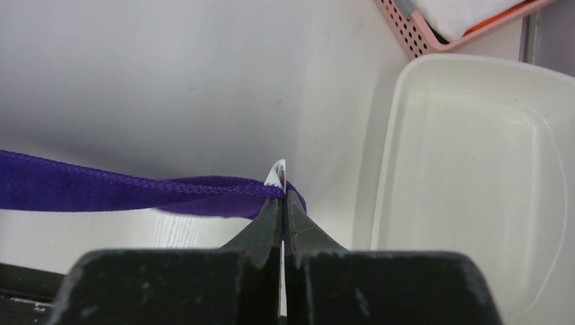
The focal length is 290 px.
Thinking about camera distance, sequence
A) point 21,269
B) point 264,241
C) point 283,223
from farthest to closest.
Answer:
point 21,269 > point 283,223 > point 264,241

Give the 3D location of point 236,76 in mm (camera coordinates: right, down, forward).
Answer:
(-77, -136, 455)

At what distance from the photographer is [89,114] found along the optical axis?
44.6 cm

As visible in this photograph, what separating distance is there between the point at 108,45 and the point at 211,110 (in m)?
0.197

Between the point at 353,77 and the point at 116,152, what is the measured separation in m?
0.380

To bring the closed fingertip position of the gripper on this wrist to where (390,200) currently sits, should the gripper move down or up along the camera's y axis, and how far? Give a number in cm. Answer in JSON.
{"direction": "down", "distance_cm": 3.8}

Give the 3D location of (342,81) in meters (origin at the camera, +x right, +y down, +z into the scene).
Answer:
(0.088, -0.128, 0.455)

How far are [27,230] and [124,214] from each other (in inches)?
5.62

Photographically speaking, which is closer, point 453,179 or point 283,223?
point 283,223

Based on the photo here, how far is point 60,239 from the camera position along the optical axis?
42.5 centimetres

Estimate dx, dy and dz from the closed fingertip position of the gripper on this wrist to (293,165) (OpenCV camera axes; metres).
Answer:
(0.013, -0.014, 0.290)

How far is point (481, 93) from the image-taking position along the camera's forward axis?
1.436ft

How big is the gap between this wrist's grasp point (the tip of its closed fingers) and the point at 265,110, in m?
0.316

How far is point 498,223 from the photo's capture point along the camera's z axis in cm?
42.8

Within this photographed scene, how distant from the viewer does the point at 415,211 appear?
0.430 meters

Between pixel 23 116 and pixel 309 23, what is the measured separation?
465 millimetres

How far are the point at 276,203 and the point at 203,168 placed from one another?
33.7 centimetres

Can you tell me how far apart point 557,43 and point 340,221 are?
0.452m

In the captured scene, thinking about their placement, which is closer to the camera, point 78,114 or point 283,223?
point 283,223

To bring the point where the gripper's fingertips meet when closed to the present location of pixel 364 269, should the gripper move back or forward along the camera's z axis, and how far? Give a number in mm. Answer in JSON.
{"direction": "back", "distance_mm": 116}

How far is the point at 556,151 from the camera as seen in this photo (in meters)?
0.417

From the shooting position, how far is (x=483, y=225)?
0.428m

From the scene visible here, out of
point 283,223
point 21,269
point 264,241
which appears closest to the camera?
point 264,241

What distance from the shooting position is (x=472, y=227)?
427 mm

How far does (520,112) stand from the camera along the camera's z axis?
0.442 m

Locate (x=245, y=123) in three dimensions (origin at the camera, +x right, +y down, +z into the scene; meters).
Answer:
(-0.062, -0.061, 0.446)

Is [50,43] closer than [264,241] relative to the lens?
No
